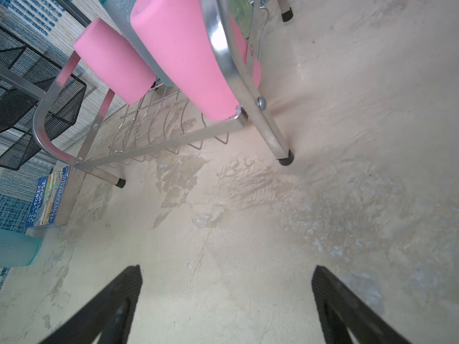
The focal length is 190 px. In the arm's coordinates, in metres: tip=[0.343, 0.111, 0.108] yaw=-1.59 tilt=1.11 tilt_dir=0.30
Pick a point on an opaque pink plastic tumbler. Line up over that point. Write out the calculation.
Opaque pink plastic tumbler: pixel (107, 53)
Going straight down, the gripper lands at: (284, 286)
Offset right in the image ~ -0.174 m
Offset up in the image ~ 0.284 m
Image right, in the arm's axes = (cos(yaw), sin(yaw)) = (cos(-1.59), sin(-1.59)) = (-0.019, -1.000)
Image up, in the arm's axes = (-sin(yaw), cos(yaw)) = (1.000, -0.019)
Move = offset right * image right + offset up * image up = -0.174 * (-0.019, -1.000) + 0.284 * (1.000, -0.019) = (0.287, 0.169) m
New position = tip + move = (0.343, 0.111) + (0.287, 0.169) = (0.630, 0.280) m
Distance to move = sqrt(0.287**2 + 0.169**2) = 0.333 m
Already lined up (within 0.02 m)? 0.333 >= 0.02, so no
